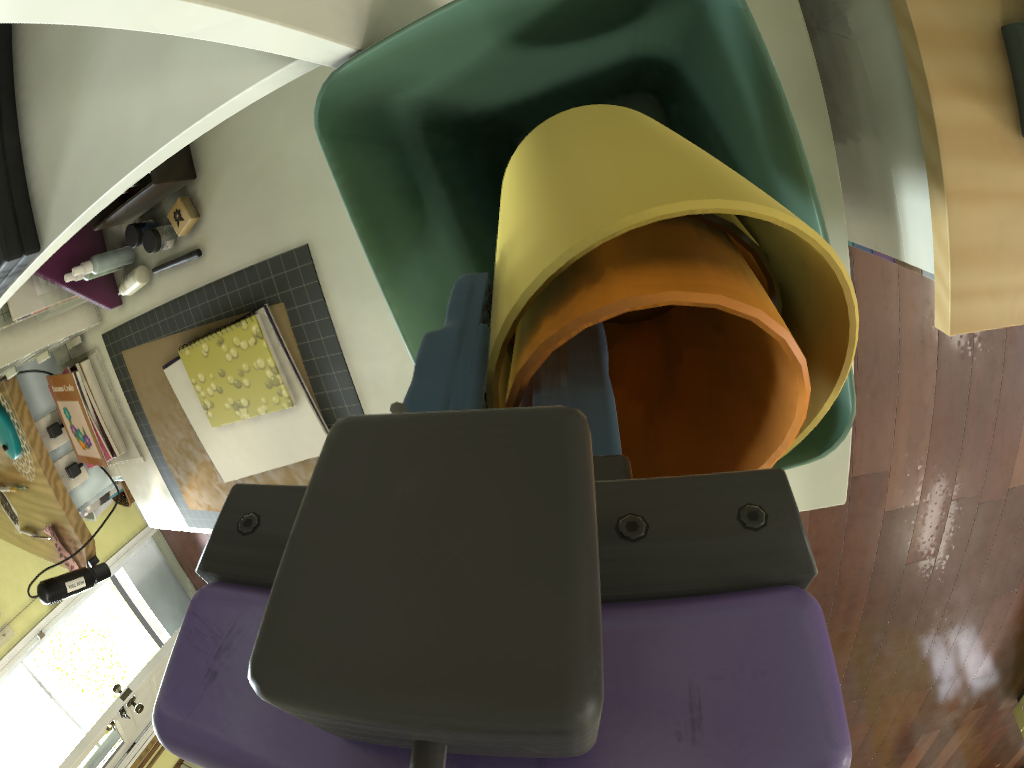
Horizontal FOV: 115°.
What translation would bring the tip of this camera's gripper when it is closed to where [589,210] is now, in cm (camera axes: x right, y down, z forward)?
(1.3, -1.3, -5.4)

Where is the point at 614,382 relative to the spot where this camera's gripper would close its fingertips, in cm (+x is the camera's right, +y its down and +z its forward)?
(3.2, 2.3, 1.5)

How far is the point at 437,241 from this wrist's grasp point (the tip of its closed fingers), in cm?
18.5

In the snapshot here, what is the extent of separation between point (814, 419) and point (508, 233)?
10.5 centimetres

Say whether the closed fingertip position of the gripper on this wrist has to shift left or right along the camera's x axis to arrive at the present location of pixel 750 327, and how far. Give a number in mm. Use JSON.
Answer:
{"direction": "right", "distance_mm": 66}

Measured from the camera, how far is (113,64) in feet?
0.763

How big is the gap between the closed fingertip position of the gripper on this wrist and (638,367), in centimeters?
4.9

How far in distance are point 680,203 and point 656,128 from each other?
0.081 meters

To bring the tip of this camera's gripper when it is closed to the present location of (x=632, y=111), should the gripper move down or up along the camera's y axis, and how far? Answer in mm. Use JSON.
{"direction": "up", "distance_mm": 87}

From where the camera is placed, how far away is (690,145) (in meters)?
0.137

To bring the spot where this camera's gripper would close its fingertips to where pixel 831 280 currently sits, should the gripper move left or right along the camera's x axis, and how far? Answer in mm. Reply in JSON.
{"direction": "right", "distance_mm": 76}

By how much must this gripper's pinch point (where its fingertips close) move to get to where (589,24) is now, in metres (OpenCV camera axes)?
(0.045, -0.199, 0.102)

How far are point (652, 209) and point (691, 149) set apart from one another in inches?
2.18

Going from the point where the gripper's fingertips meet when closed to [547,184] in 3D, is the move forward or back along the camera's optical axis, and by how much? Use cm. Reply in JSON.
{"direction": "back", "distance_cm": 2.3}

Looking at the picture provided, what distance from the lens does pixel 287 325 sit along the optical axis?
0.663 meters

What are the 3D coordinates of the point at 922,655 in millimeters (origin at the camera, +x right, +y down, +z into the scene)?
(1825, 1207, 1512)

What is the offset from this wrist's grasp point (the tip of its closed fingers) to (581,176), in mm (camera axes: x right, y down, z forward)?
(14, -29, -36)

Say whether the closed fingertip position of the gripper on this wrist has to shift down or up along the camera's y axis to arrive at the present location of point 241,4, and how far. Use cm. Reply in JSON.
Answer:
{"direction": "up", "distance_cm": 11.5}

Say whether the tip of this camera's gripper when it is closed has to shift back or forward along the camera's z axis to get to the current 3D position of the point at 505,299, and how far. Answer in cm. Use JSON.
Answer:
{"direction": "back", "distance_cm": 4.2}

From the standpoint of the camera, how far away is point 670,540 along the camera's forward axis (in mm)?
65
